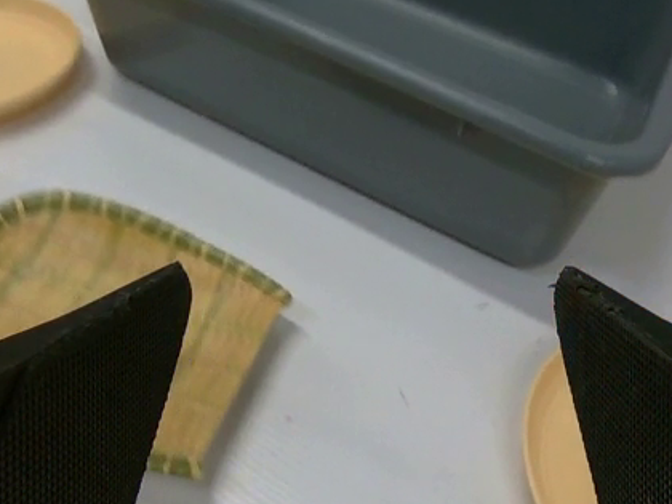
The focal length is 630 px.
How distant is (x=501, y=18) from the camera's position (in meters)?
0.67

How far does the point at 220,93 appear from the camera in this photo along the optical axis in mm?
516

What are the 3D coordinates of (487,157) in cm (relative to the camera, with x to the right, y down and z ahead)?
(9.8, -6.1, 39.7)

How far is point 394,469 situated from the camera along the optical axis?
1.213ft

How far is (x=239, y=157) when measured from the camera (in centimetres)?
53.2

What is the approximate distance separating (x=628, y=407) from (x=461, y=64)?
0.60 metres

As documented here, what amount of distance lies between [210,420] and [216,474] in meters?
0.03

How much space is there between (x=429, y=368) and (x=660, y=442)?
1.078 feet

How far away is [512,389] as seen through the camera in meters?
0.41

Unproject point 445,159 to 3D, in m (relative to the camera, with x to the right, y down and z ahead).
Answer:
(0.075, -0.063, 0.421)

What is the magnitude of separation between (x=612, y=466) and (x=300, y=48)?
363mm

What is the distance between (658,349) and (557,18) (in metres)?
0.63

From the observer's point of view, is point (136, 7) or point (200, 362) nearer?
point (200, 362)

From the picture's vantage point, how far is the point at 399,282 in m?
0.46

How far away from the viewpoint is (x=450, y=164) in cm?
42.1

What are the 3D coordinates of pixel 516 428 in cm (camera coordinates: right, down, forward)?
(11.2, 10.9, 39.0)

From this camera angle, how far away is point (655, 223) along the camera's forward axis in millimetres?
518

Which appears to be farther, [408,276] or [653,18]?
[653,18]

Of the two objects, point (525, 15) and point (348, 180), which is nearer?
point (348, 180)

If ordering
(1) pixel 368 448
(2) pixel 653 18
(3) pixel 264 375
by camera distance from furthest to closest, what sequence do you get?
(2) pixel 653 18 > (3) pixel 264 375 > (1) pixel 368 448

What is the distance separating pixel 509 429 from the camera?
1.276 feet

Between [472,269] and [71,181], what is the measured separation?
31.5cm

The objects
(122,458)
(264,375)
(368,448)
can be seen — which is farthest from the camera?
(264,375)
